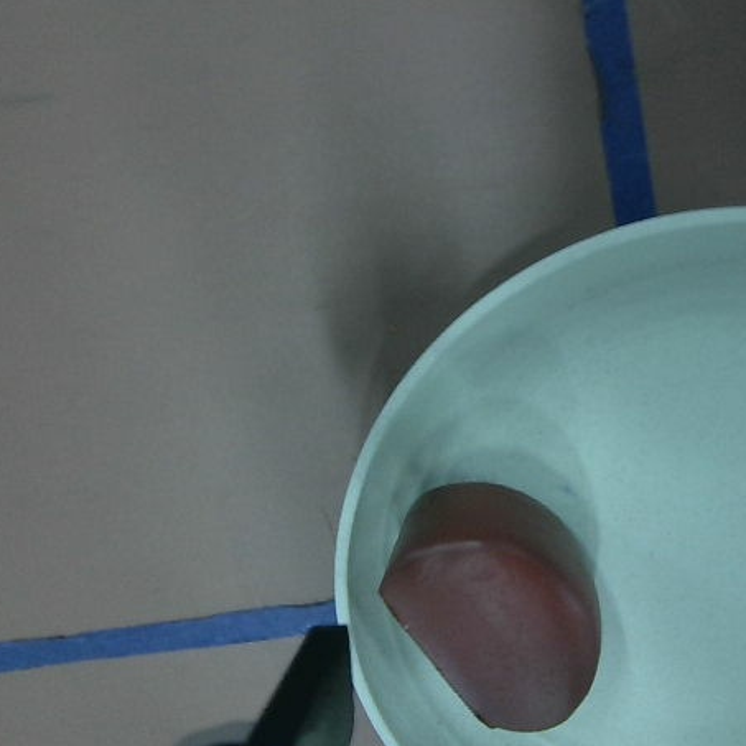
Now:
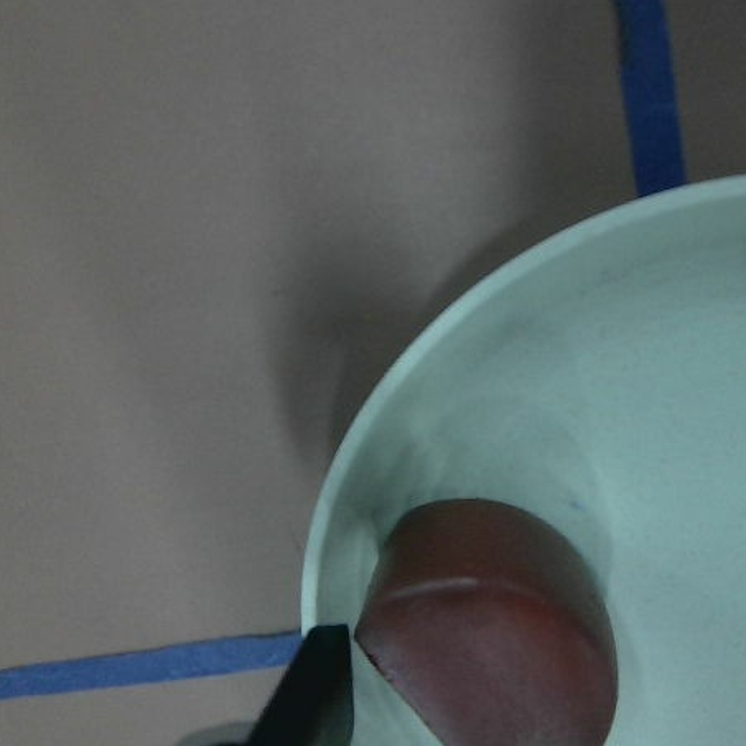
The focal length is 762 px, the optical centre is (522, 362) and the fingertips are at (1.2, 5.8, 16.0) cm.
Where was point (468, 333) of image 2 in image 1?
[475, 338]
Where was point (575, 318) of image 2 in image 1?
[565, 328]
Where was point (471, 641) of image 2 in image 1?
[476, 594]
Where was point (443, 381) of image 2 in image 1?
[455, 379]
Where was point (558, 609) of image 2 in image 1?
[549, 569]
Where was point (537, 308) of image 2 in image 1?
[533, 319]
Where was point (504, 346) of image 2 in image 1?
[506, 351]
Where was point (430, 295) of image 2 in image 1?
[444, 309]
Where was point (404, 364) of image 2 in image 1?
[422, 365]
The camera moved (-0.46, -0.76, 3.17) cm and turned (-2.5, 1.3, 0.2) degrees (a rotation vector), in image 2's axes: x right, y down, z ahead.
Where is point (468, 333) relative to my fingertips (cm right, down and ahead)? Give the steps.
Same point in image 1: (475, 338)
Lens distortion: small
With the camera's turn undone = (475, 338) rotated by (2.5, -1.3, -0.2) degrees = (457, 305)
Disparity in y = 305 - 333 = -28 px
Pixels from centre = 305 - 362 = -57 px
Depth = (focal length · move down - pixels from centre · move ahead) / disparity = (762 · (-0.76) - (-57) · 3.17) / (-28) = (-579.12 - (-180.69)) / (-28) = -398.43 / (-28) = 14.2 cm
Right of the camera = (x - centre x) · depth / focal length = (468 - 522) · 14.2 / 762 = -1.0 cm
Down from the camera = (y - centre y) · depth / focal length = (333 - 362) · 14.2 / 762 = -0.5 cm
Offset = (right, down, depth) - fingertips = (-1.0, -0.5, 14.2) - (1.2, 5.8, 16.0) = (-2.2, -6.3, -1.8) cm
Is that point where the fingertips would close? no
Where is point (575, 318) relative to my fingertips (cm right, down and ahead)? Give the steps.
Same point in image 1: (565, 328)
Lens distortion: small
With the camera's turn undone = (565, 328) rotated by (2.5, -1.3, -0.2) degrees = (548, 295)
Disparity in x = 548 - 575 = -27 px
Pixels from centre = 548 - 522 = 26 px
Depth = (focal length · move right - pixels from centre · move ahead) / disparity = (762 · (-0.46) - 26 · 3.17) / (-27) = (-350.52 - 82.42) / (-27) = -432.94 / (-27) = 16.0 cm
Right of the camera = (x - centre x) · depth / focal length = (575 - 522) · 16.0 / 762 = 1.1 cm
Down from the camera = (y - centre y) · depth / focal length = (318 - 362) · 16.0 / 762 = -0.9 cm
Offset = (right, down, depth) - fingertips = (1.1, -0.9, 16.0) - (1.2, 5.8, 16.0) = (-0.1, -6.7, 0.0) cm
Is that point where the fingertips would close? no
